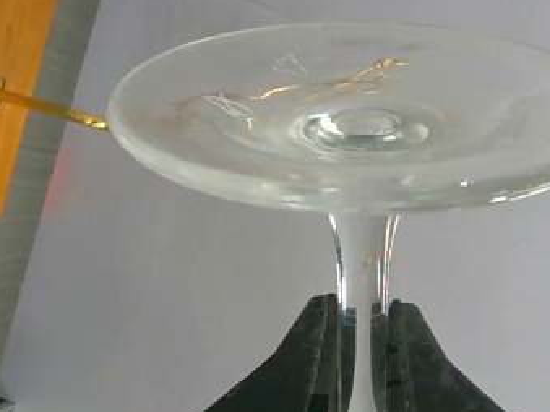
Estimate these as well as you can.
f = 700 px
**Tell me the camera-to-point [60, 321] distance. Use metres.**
0.839 m

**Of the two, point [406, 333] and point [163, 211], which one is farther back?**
point [163, 211]

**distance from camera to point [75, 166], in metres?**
0.819 m

